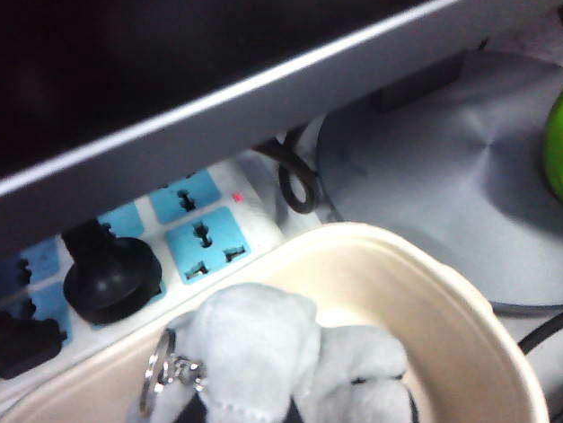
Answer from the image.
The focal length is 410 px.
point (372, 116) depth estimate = 26.0cm
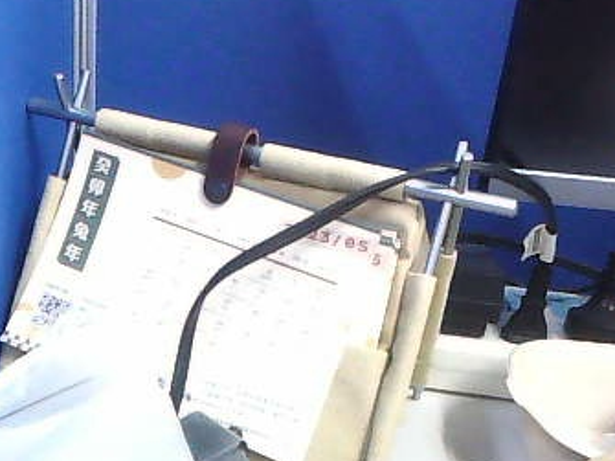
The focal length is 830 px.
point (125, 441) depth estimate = 31.9cm
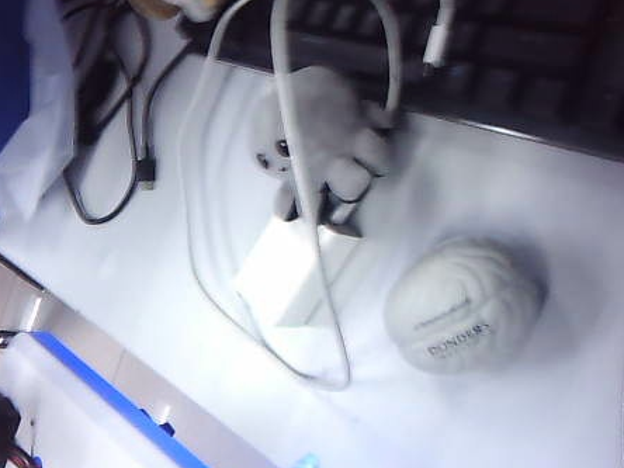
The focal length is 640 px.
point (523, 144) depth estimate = 31.4cm
